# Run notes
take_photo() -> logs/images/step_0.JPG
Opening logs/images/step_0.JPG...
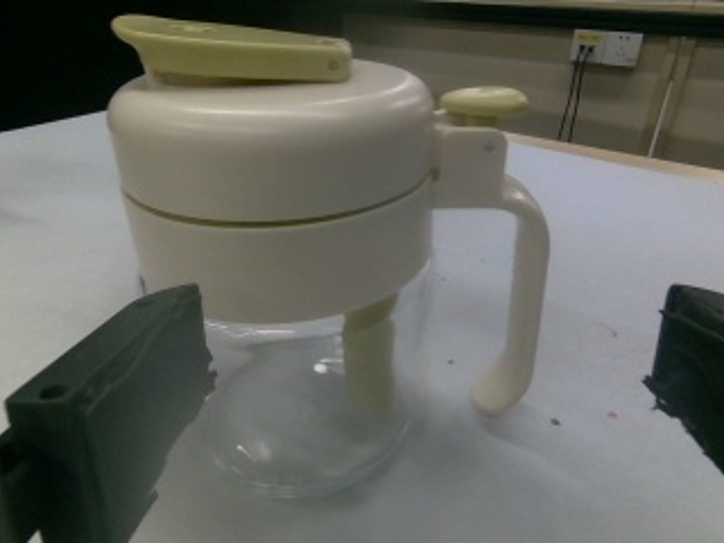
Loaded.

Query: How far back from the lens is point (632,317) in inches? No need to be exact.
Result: 9 inches.
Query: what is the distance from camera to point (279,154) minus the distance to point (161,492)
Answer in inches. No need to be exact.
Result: -2 inches.
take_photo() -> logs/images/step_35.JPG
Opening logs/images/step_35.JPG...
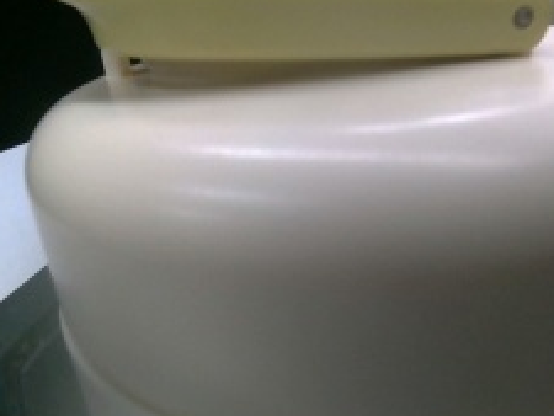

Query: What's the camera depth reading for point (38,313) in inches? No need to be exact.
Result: 3 inches.
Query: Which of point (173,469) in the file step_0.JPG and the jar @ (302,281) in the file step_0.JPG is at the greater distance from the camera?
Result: Point (173,469) in the file step_0.JPG.
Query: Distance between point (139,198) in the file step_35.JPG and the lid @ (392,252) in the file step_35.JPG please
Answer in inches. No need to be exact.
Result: 1 inch.
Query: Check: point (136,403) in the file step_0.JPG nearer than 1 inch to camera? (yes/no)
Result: No.
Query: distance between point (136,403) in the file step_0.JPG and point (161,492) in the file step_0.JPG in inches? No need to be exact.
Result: 4 inches.
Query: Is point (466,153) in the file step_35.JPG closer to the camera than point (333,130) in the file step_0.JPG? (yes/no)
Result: Yes.
